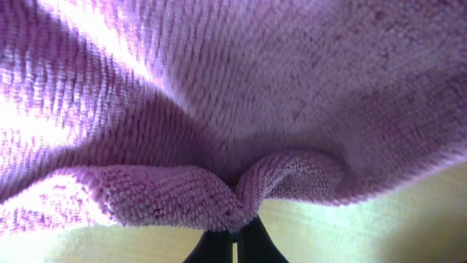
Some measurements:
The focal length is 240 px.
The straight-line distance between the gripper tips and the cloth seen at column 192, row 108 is 4.6 cm.
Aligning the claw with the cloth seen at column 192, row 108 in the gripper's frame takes 1.4 cm to the left and 4.2 cm up.
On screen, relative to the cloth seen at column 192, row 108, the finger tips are lower.
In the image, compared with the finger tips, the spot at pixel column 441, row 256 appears lower.
